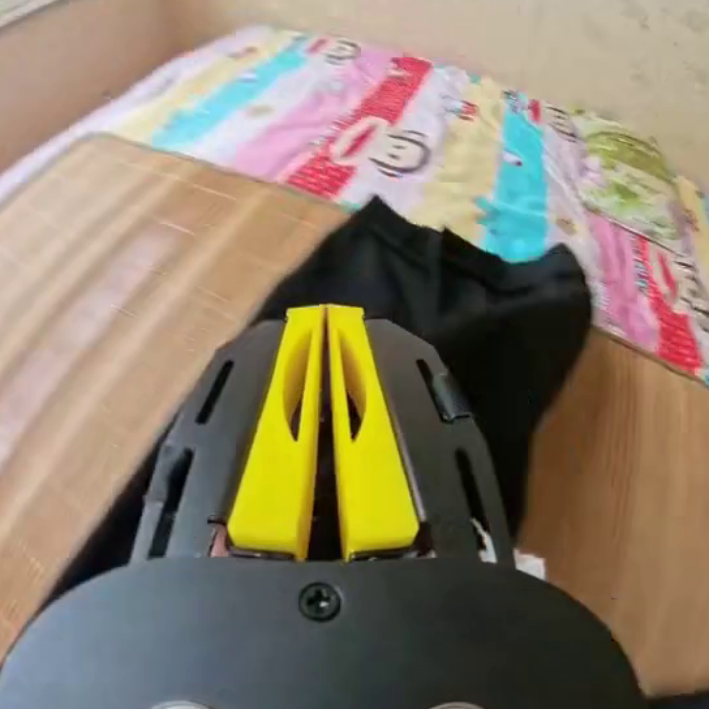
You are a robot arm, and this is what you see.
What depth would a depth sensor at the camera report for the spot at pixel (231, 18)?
Maybe 34.1 inches.
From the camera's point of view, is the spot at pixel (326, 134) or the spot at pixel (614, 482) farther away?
The spot at pixel (326, 134), it's more distant.
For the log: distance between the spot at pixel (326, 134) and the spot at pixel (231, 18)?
I'd say 34.1 inches.
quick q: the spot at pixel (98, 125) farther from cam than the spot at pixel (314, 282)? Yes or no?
yes
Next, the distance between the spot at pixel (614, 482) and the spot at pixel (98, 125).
Best guess: 43.4 inches.
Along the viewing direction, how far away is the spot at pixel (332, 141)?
It's about 23.3 inches away.
